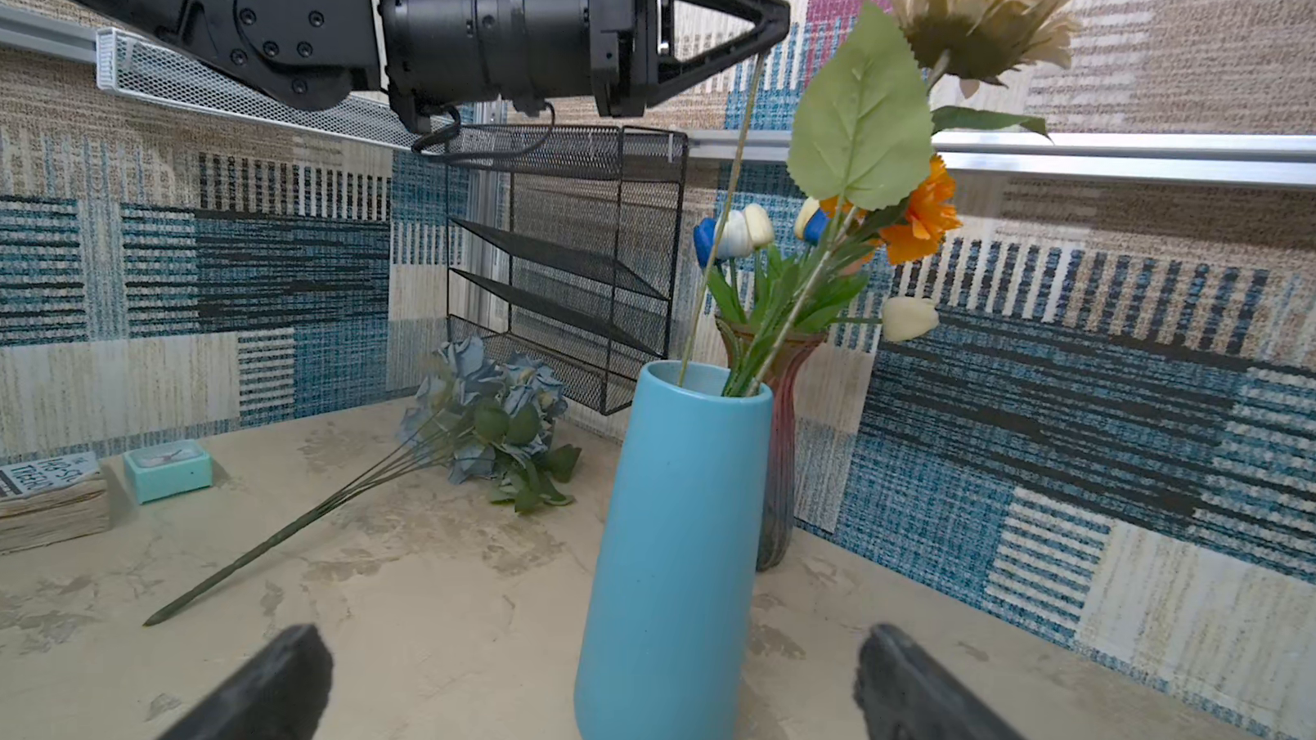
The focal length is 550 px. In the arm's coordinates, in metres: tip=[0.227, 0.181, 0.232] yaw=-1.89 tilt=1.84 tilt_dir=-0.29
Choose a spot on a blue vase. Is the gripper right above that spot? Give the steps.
Blue vase: pixel (679, 544)
Going straight down, the gripper lands: below the picture
Offset right in the picture ≈ 0.057 m
Offset up in the picture ≈ 0.173 m
Picture right, in the arm's axes = (cos(yaw), sin(yaw)) = (cos(-1.89), sin(-1.89)) = (-0.314, -0.949)
Picture up, in the arm's axes = (-sin(yaw), cos(yaw)) = (0.949, -0.314)
Move = offset right * picture right + offset up * picture up = 0.057 * (-0.314, -0.949) + 0.173 * (0.949, -0.314) = (0.146, -0.108) m
Goal = tip + move = (0.227, 0.181) + (0.146, -0.108) = (0.373, 0.073) m
Distance to move = sqrt(0.146^2 + (-0.108)^2) = 0.182 m
Lined up (within 0.02 m)? 0.182 >= 0.02, so no
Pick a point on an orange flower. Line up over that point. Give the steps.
Orange flower: pixel (914, 238)
Going straight down, the gripper lands: below the picture
Offset right in the picture ≈ 0.177 m
Offset up in the picture ≈ 0.230 m
Picture right, in the arm's axes = (cos(yaw), sin(yaw)) = (cos(-1.89), sin(-1.89)) = (-0.314, -0.949)
Picture up, in the arm's axes = (-sin(yaw), cos(yaw)) = (0.949, -0.314)
Move = offset right * picture right + offset up * picture up = 0.177 * (-0.314, -0.949) + 0.230 * (0.949, -0.314) = (0.163, -0.240) m
Goal = tip + move = (0.227, 0.181) + (0.163, -0.240) = (0.390, -0.059) m
Distance to move = sqrt(0.163^2 + (-0.240)^2) = 0.290 m
Lined up to begin with (within 0.02 m)? 0.290 >= 0.02, so no
